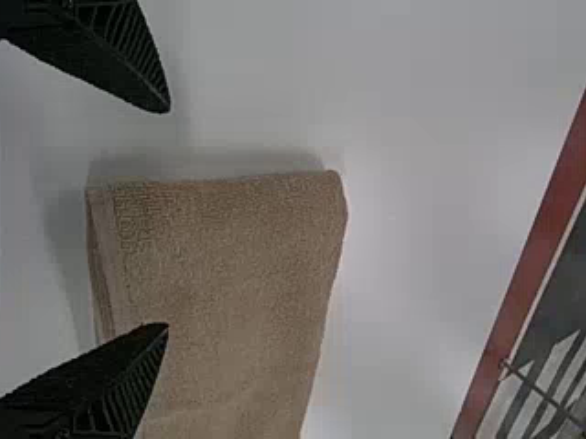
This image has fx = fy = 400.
shallower of the towel located at (226,273) and point (233,417):
The towel located at (226,273).
range delta point (583,220) minus point (564,114):
232.2 cm.
point (526,75) range from camera:
36.9 cm.
point (233,167) depth:
26.2 cm.
point (105,203) range from camera:
22.0 cm.
